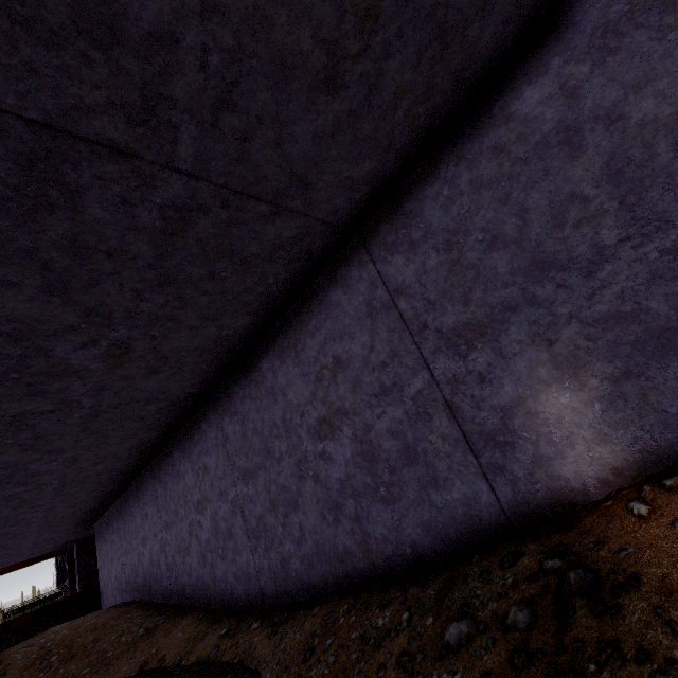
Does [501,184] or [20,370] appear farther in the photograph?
[20,370]

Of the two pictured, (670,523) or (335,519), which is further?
(335,519)

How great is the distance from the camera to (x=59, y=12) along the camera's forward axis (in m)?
1.49

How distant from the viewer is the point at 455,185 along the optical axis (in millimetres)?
2832

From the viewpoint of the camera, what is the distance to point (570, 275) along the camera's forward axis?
2254 millimetres

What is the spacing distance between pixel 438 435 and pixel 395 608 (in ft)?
4.60

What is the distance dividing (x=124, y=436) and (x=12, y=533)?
22.9ft

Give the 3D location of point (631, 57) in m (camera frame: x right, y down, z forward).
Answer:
(1.77, -1.70, 2.04)

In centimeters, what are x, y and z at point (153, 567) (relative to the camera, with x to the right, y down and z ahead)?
(-449, 552, 820)

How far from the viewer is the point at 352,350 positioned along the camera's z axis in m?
3.64

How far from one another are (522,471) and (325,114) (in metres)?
2.89

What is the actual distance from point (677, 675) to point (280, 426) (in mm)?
3926

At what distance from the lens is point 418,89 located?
2443 mm

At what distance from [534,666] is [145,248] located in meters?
3.53

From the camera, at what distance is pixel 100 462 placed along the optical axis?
6.94 meters

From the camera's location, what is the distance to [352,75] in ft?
7.18

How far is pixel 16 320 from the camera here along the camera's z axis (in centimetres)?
291

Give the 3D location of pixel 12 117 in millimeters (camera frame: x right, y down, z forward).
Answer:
(-1678, -1139, 1740)

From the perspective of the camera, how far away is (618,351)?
2.08m

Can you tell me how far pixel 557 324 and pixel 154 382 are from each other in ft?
16.0

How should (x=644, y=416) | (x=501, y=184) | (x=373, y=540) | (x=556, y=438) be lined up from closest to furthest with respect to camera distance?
(x=644, y=416), (x=556, y=438), (x=501, y=184), (x=373, y=540)

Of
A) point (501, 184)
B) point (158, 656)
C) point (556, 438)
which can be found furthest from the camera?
point (158, 656)

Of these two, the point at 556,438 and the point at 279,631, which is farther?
the point at 279,631
